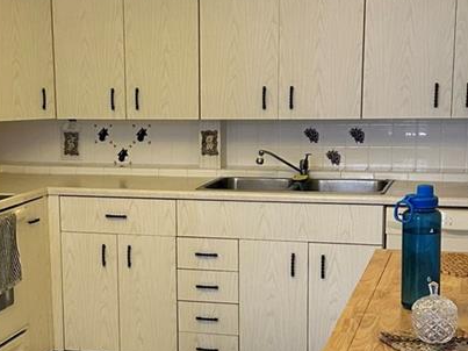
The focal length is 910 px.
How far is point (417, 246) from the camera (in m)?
2.227
